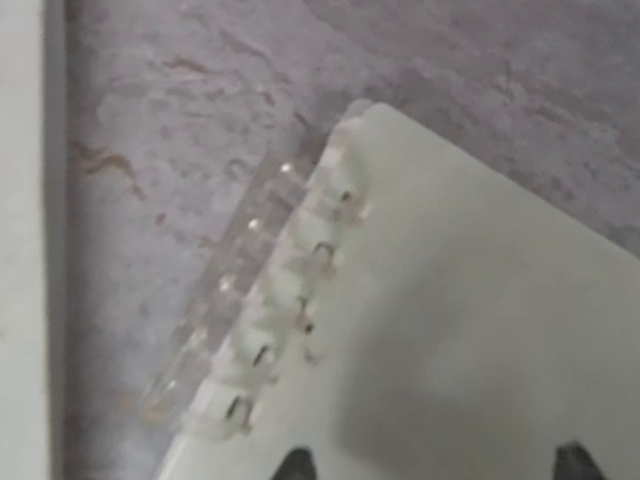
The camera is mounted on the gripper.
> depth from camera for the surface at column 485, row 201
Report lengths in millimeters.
109 mm
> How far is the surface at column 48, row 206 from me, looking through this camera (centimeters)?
12.2 cm
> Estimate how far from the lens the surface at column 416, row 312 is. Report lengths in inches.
4.5 in
